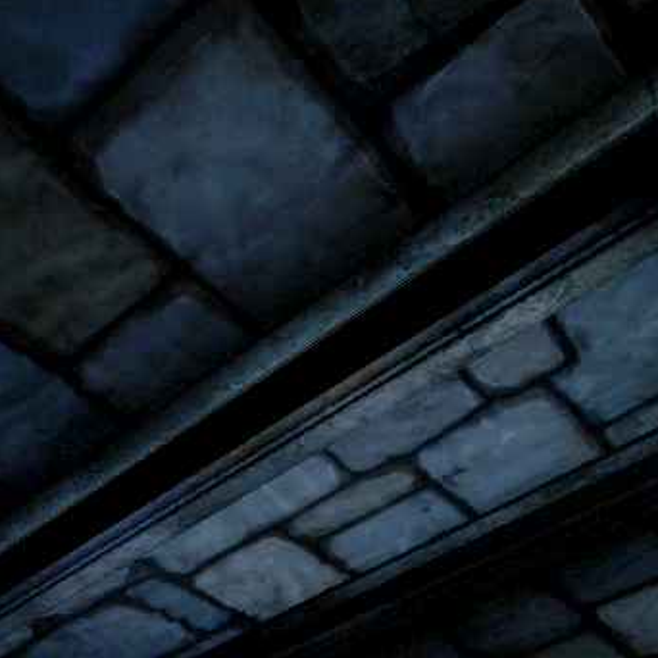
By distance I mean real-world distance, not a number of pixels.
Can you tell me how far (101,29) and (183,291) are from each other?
534mm

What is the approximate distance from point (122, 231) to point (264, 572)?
1.28 meters

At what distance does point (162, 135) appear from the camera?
1.15m

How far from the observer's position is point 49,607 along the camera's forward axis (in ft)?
6.76

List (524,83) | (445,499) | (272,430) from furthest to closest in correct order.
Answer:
(445,499), (272,430), (524,83)

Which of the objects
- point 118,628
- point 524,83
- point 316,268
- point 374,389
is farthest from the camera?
point 118,628

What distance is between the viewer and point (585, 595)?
2.22 metres

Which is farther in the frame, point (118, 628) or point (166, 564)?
point (118, 628)

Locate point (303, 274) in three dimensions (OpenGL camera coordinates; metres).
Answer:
(-0.06, 0.12, -1.35)

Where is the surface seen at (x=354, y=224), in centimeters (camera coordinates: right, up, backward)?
(5, 22, -129)

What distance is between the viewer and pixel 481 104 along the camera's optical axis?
1.14 m

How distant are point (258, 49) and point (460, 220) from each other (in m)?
0.52

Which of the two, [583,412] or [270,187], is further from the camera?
[583,412]

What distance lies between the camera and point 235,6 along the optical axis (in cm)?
103

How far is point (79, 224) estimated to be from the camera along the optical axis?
1.26m

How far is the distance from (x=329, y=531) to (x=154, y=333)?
35.4 inches

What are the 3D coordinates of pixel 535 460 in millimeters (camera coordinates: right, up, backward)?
(596, -378, -1771)

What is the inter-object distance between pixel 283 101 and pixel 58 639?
6.83 feet

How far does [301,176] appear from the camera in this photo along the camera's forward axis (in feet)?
3.97

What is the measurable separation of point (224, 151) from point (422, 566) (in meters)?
1.70

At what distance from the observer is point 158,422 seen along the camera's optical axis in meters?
1.58

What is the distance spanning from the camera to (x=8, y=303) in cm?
136
